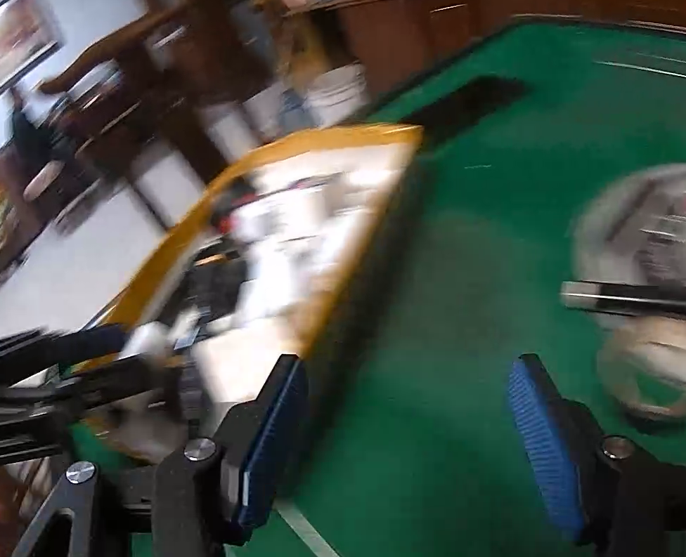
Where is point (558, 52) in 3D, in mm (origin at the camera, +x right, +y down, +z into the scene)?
(264, -286, 440)

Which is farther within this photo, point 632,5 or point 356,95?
point 356,95

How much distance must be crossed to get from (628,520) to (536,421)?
38mm

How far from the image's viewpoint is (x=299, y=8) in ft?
5.657

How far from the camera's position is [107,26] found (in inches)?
139.12

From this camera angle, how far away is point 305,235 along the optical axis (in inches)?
11.49

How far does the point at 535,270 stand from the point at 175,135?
81.7 centimetres

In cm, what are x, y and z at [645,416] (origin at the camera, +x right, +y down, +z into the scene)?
(12.8, 6.4, 14.7)

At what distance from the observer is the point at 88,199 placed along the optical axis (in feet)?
10.858

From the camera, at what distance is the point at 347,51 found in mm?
1986

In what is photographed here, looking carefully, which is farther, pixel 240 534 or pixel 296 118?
pixel 296 118

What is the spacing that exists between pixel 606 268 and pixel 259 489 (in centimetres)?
22.1

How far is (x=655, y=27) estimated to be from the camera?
40.3 cm

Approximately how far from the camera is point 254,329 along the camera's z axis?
23.6cm

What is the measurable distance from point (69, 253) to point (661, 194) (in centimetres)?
340.0

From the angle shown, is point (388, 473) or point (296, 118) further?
point (296, 118)

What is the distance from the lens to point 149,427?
0.240 meters
